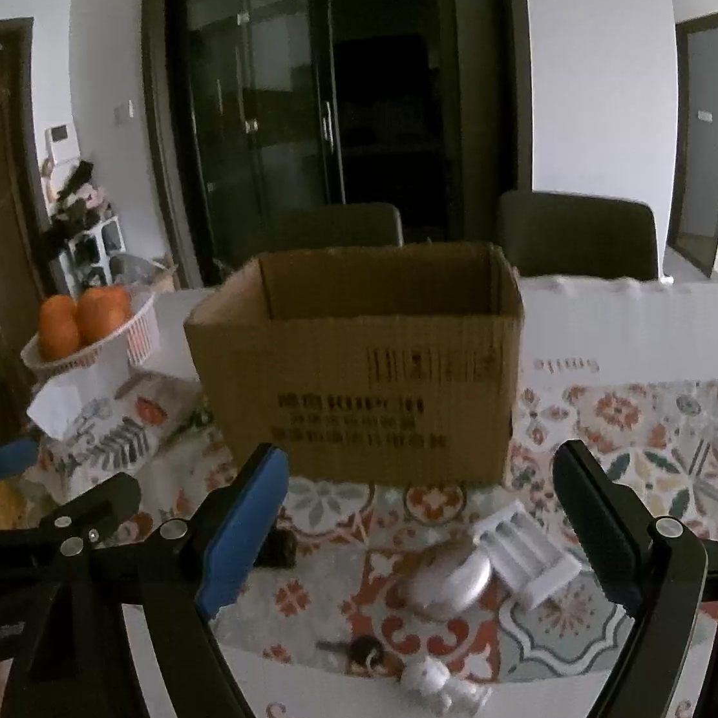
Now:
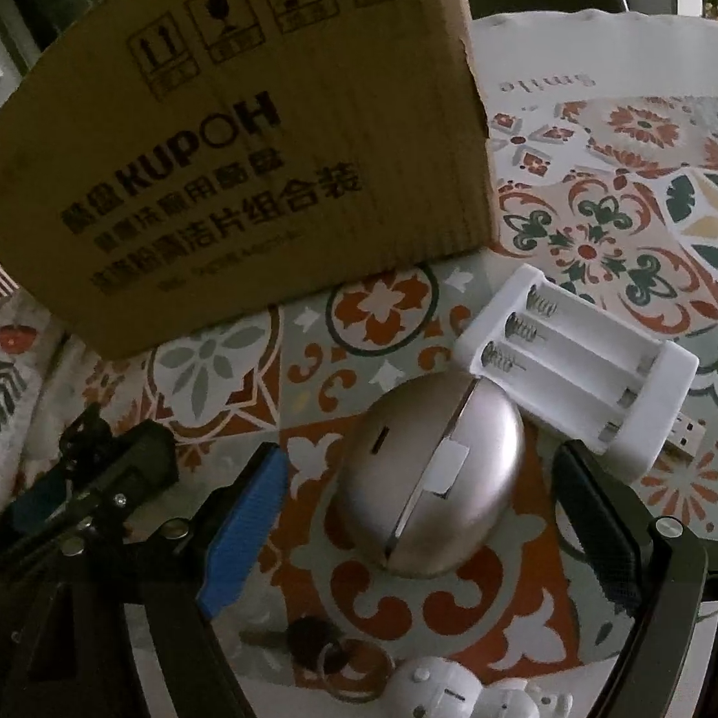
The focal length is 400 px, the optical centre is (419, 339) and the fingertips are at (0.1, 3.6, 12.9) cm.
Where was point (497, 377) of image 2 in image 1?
[485, 547]
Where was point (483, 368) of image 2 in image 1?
[479, 541]
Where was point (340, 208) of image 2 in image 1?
[431, 452]
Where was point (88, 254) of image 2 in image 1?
[280, 417]
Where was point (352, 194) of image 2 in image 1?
[440, 449]
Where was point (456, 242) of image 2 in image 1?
[481, 479]
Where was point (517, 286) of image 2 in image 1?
[507, 511]
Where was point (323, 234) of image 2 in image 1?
[416, 459]
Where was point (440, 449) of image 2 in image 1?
[452, 574]
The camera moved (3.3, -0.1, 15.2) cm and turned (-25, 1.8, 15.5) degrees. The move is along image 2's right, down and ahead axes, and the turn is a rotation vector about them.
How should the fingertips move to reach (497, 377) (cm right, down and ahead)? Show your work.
In image 1: (485, 547)
Lens distortion: too large to triangulate
Depth: about 12.6 cm
Right of the camera = (x - centre x) * depth / focal length = (497 - 419) * 12.6 / 400 = 2.5 cm
Down from the camera = (y - centre y) * depth / focal length = (377 - 339) * 12.6 / 400 = 1.2 cm
Offset = (right, down, depth) - fingertips = (2.5, 1.2, 12.6) - (0.1, 3.6, 12.9) = (2.4, -2.4, -0.3) cm
Would the fingertips close on that exact spot? no
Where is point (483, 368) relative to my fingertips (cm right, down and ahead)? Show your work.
In image 1: (479, 541)
Lens distortion: too large to triangulate
Depth: about 12.7 cm
Right of the camera = (x - centre x) * depth / focal length = (483 - 419) * 12.7 / 400 = 2.0 cm
Down from the camera = (y - centre y) * depth / focal length = (368 - 339) * 12.7 / 400 = 0.9 cm
Offset = (right, down, depth) - fingertips = (2.0, 0.9, 12.7) - (0.1, 3.6, 12.9) = (1.9, -2.7, -0.2) cm
Would the fingertips close on that exact spot? no
